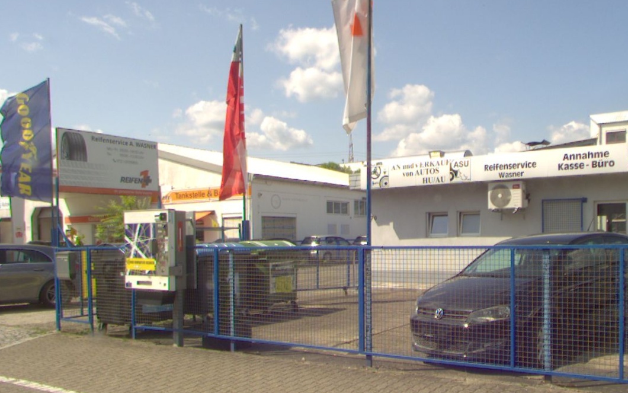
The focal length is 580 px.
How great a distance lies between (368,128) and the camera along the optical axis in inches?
247

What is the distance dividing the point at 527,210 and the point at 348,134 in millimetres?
8818

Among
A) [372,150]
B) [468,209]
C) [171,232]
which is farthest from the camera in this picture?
[468,209]

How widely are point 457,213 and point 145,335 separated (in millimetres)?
9075

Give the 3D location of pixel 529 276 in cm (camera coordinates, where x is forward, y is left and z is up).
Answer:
(505, -195, -69)

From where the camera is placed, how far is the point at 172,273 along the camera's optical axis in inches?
306

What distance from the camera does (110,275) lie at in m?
9.23

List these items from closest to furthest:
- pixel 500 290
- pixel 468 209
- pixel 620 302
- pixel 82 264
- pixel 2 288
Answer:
pixel 620 302 → pixel 500 290 → pixel 82 264 → pixel 2 288 → pixel 468 209

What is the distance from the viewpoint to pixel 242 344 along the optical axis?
313 inches

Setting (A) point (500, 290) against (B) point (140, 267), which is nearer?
(A) point (500, 290)

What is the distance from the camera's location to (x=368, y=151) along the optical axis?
6299mm

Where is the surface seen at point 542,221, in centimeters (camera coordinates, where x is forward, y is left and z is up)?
(1409, -577, -58)

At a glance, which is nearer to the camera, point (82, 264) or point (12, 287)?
point (82, 264)

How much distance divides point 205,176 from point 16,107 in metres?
15.2

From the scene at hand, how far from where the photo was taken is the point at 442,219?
762 inches

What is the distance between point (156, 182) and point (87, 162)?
1404 millimetres

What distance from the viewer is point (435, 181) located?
1529 cm

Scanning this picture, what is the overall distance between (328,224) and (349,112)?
29121 millimetres

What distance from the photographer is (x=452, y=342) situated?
6079mm

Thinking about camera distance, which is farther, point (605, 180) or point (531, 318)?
point (605, 180)

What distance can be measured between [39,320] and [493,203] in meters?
10.3

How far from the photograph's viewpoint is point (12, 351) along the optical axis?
815cm

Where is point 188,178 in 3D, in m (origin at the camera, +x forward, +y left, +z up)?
(33.96, 6.85, 0.94)
